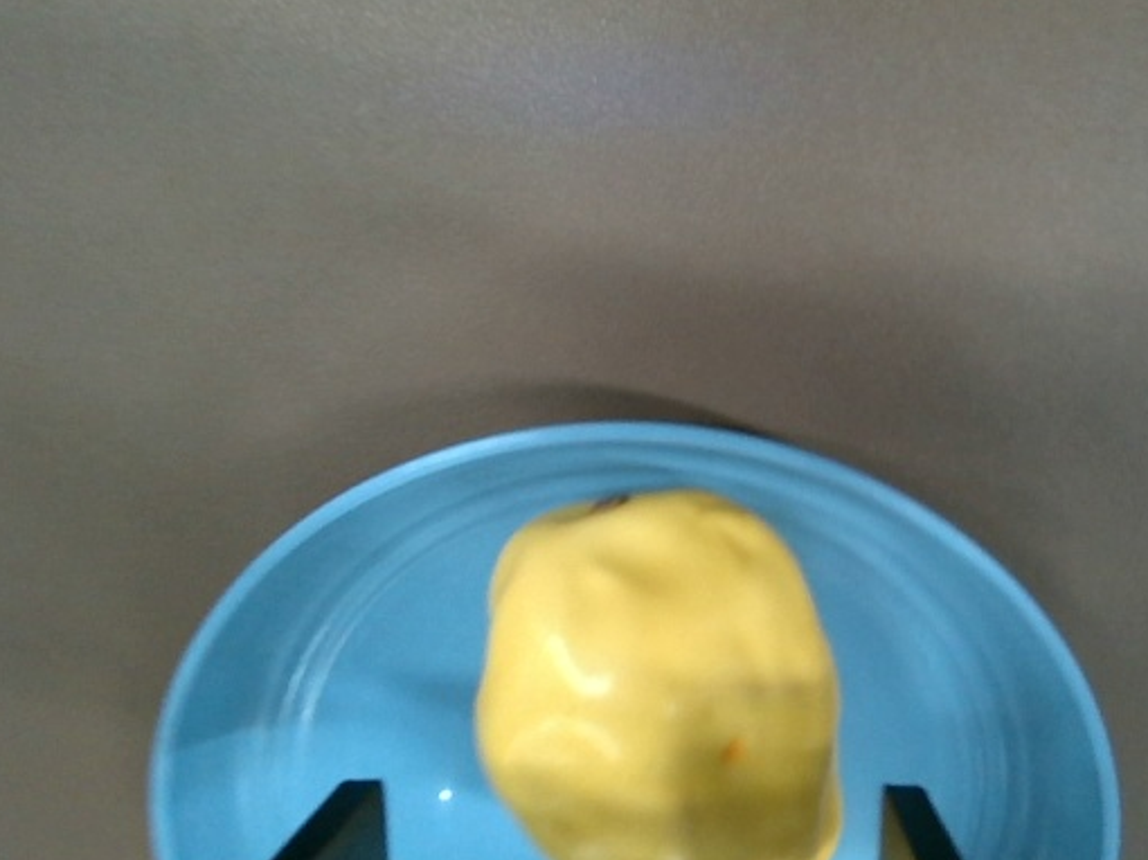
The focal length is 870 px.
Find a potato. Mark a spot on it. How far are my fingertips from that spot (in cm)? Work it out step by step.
Where the fingertips would meet: at (641, 807), depth ≈ 16.4 cm
Potato: at (660, 712), depth ≈ 13.1 cm
Ahead = object depth - fingertip depth = 13.1 - 16.4 = -3.3 cm
Right of the fingertips ≈ 0.5 cm
Down from the fingertips ≈ -2.6 cm
Distance = sqrt(ahead^2 + right^2 + down^2) = sqrt((-3.3)^2 + 0.5^2 + (-2.6)^2) = 4.2 cm
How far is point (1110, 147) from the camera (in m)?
0.158
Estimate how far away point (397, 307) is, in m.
0.169
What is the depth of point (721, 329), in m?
0.170
